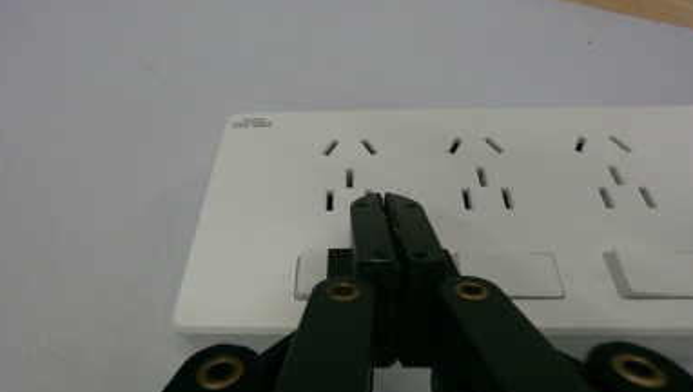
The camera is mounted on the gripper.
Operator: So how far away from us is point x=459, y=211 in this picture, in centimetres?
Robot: Maybe 12.2 cm.
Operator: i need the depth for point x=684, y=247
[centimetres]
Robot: About 11.1 cm.
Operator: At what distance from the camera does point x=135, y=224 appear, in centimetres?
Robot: Somewhere near 15.4 cm.
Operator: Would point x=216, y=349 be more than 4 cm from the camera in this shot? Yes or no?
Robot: yes
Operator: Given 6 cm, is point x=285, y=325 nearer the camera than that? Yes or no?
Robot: no
